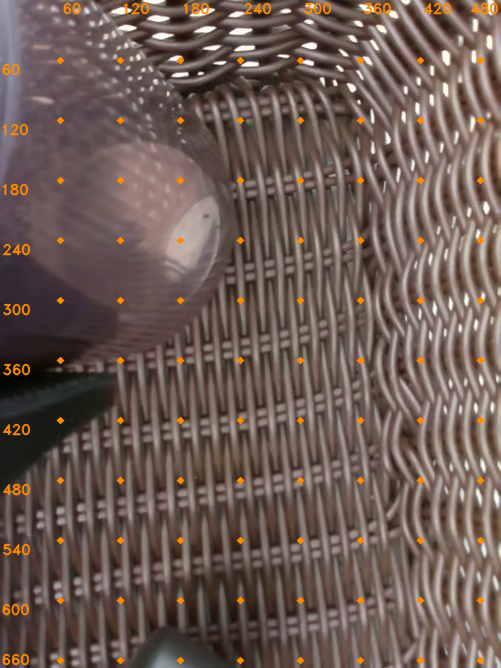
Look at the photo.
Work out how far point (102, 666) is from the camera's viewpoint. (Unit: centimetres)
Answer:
20.8cm
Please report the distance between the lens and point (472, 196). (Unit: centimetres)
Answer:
19.1cm
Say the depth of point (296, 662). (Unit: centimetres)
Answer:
21.3cm
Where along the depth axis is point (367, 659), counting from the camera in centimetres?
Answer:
21.5cm
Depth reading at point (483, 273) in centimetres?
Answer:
19.1cm
